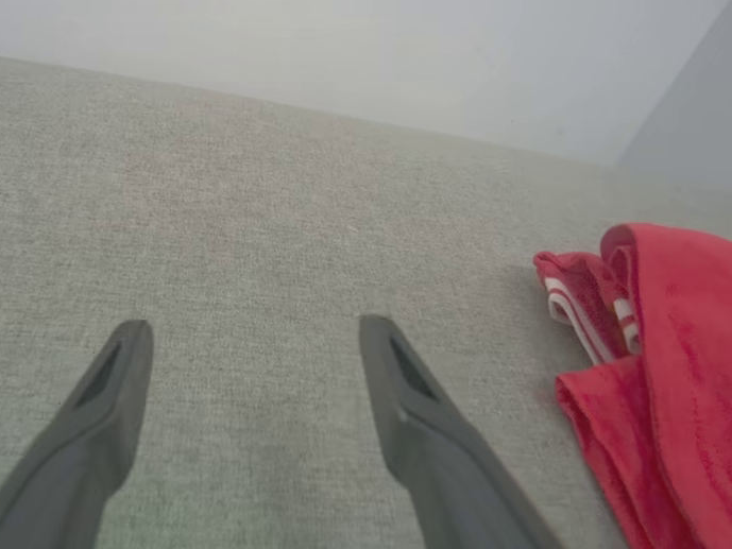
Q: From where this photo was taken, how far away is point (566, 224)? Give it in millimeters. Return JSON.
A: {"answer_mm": 313}
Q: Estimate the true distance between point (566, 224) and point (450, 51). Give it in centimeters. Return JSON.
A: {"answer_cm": 34.9}
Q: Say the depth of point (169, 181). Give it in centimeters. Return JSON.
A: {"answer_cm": 23.1}
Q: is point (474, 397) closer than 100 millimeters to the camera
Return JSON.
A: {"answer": false}
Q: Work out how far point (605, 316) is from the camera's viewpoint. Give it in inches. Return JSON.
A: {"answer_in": 8.7}
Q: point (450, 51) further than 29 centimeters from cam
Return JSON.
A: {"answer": true}
